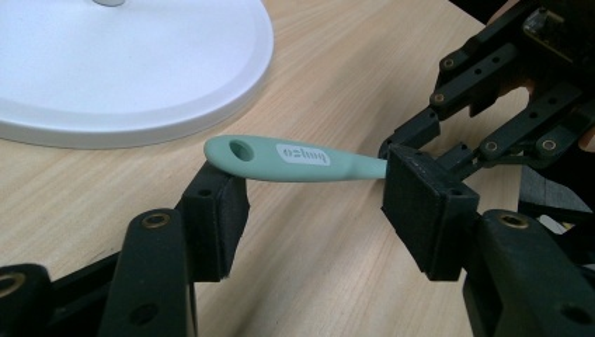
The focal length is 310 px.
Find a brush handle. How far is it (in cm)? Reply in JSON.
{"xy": [261, 157], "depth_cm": 8.7}
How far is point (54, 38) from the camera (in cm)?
15.4
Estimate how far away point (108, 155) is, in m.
0.14
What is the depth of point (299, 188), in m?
0.17
